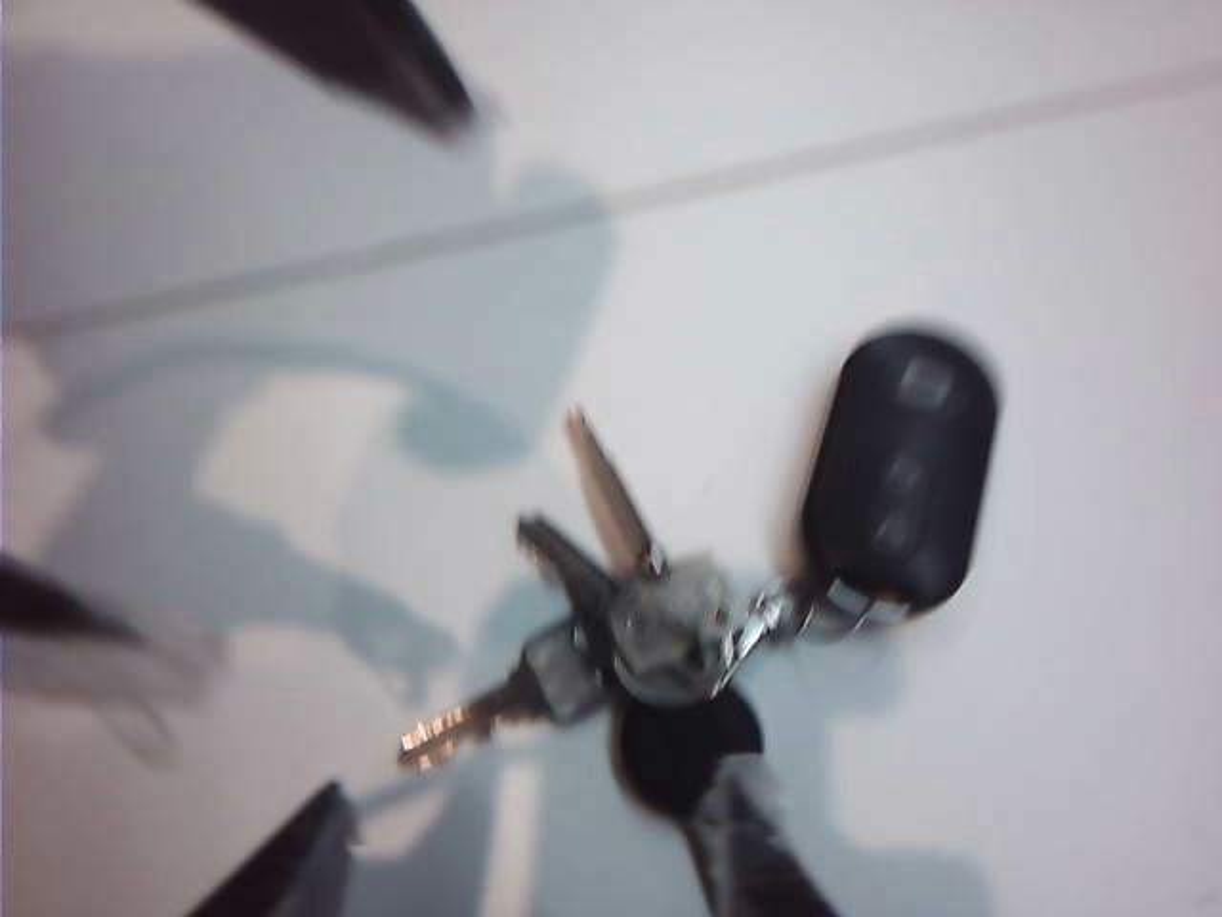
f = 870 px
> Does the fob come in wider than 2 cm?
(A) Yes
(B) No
A
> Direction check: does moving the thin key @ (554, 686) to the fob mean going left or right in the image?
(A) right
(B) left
A
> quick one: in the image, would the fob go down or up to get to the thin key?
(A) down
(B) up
A
